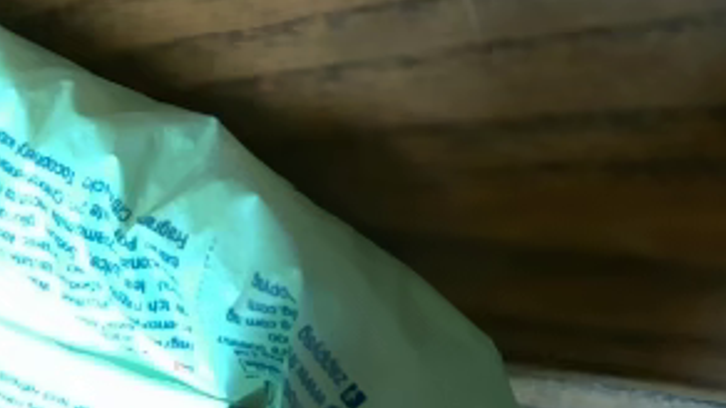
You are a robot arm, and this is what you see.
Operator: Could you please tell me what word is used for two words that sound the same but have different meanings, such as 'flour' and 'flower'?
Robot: Homophones.
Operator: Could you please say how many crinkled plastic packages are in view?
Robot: Just one.
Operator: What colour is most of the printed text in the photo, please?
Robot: Most of the printed text is dark blue.
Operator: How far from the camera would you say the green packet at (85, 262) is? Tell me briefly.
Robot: Maybe 85 millimetres.
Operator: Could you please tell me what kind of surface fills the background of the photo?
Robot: It is a brown surface that looks like wood, with dark grain lines.
